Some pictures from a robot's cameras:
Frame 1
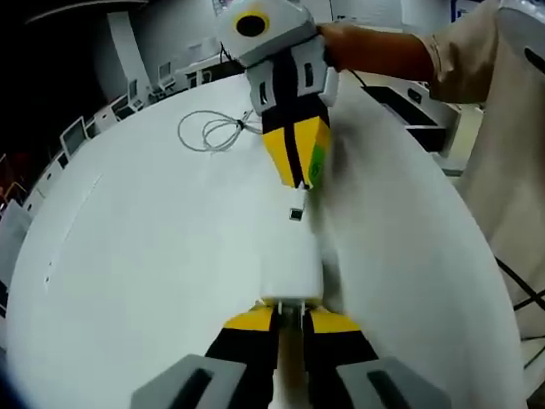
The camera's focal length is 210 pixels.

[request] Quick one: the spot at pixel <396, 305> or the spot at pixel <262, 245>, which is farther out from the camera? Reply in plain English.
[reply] The spot at pixel <262, 245> is the more distant one.
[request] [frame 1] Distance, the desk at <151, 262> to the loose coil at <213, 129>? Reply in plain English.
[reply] The distance is about 24.2 centimetres.
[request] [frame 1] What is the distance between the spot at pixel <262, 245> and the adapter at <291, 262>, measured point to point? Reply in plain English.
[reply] I get 6.1 centimetres.
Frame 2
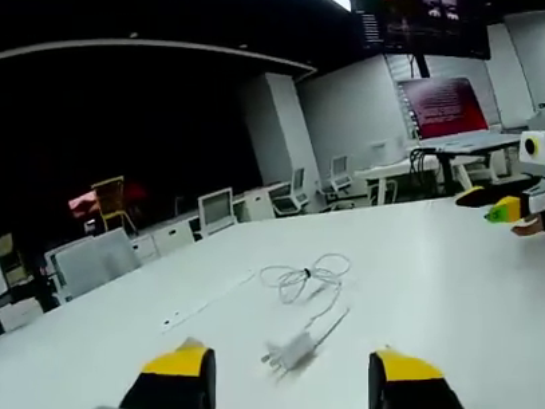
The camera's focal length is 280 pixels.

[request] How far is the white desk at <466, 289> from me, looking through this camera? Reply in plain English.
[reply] About 29.0 centimetres from the camera.
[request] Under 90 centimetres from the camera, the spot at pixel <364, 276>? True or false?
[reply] True
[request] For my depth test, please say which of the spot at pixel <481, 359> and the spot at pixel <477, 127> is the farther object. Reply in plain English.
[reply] The spot at pixel <477, 127> is deeper.
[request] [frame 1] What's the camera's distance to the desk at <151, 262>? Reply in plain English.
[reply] Roughly 17.7 centimetres.
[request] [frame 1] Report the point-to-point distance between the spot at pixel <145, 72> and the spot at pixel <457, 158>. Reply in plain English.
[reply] Best guess: 456.0 centimetres.
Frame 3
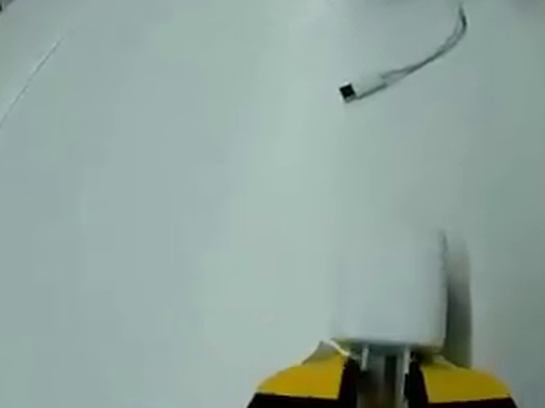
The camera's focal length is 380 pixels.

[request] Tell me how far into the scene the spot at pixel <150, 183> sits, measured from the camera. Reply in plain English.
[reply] It's about 21.0 centimetres away.
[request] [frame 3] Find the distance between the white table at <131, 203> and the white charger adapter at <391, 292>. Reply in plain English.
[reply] Looks like 15.5 centimetres.
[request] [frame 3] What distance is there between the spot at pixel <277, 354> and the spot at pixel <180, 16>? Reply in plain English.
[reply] ~30.0 centimetres
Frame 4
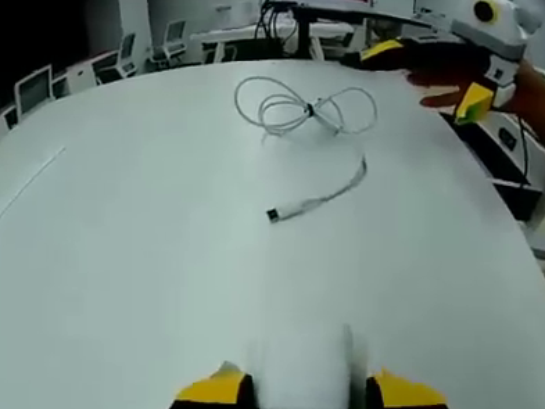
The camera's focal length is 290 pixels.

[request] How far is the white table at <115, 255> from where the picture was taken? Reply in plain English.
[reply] It's 19.4 centimetres away.
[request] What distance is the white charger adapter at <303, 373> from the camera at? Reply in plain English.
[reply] I'd say 9.1 centimetres.
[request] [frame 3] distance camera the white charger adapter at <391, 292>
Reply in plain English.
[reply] 10.8 centimetres from the camera.
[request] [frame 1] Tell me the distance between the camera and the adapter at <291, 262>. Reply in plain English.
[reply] It's about 10.9 centimetres away.
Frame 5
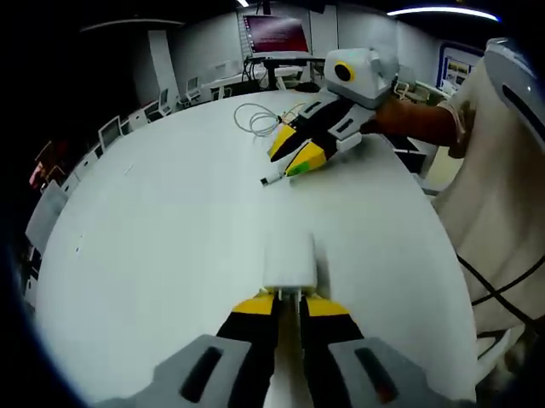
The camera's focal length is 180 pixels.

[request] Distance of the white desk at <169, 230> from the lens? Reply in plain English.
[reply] Somewhere near 18.2 centimetres.
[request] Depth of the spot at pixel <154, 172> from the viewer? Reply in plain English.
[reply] 27.9 centimetres or so.
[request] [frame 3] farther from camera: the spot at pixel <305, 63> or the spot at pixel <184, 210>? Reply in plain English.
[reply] It's the spot at pixel <305, 63>.
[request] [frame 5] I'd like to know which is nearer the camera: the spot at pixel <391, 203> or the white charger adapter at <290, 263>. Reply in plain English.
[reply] The white charger adapter at <290, 263> is nearer.
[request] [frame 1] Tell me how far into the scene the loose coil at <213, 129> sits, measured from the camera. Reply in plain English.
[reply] Close to 33.4 centimetres.
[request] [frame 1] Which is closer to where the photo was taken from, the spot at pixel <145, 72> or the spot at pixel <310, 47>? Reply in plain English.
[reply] The spot at pixel <310, 47> is nearer the lens.
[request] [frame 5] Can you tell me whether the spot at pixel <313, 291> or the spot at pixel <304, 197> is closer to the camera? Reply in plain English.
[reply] the spot at pixel <313, 291>
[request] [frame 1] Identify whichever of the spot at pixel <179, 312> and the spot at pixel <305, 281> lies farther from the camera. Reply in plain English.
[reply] The spot at pixel <179, 312> is the farther one.
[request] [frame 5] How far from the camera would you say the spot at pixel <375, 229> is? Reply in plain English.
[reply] Around 16.0 centimetres.
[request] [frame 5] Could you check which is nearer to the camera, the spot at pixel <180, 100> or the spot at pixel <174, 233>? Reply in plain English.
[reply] The spot at pixel <174, 233>, by the look of it.
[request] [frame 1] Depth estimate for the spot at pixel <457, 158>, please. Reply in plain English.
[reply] About 38.3 centimetres from the camera.
